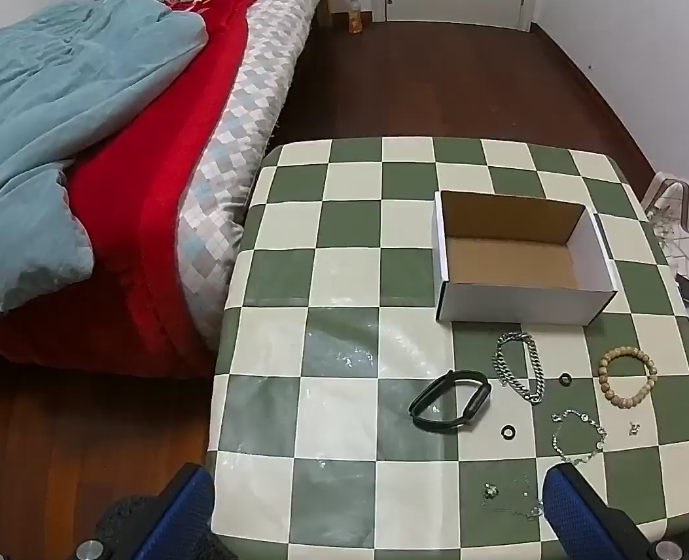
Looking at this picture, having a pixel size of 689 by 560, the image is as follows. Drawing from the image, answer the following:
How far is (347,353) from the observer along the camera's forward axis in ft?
1.300

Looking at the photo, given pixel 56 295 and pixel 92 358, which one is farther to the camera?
pixel 92 358

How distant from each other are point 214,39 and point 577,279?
37.46 inches

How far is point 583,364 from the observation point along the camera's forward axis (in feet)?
1.190

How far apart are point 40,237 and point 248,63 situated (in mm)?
581

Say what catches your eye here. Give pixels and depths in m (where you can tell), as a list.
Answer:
- black band (451,402)
- thin silver bracelet (578,435)
- thick silver chain (521,365)
- green-and-cream checkered table (308,428): 0.356 m
- wooden bead bracelet (626,377)
- fine chain (517,496)

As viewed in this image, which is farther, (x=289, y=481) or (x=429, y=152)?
(x=429, y=152)

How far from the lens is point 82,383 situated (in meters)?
0.901

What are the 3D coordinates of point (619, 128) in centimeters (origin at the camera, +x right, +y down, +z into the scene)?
(106.2, -66.3, 125.4)

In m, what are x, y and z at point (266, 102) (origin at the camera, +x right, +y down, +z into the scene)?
(-0.154, -0.350, 0.722)

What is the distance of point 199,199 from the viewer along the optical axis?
0.527 metres

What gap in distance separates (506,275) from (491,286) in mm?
99

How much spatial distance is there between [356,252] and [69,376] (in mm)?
953

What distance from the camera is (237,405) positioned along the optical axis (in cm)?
37.5

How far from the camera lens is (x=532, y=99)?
145.8 centimetres

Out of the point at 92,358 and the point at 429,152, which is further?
the point at 92,358

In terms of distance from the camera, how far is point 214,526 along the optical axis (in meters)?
0.307

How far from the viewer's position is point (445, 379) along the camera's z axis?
354mm
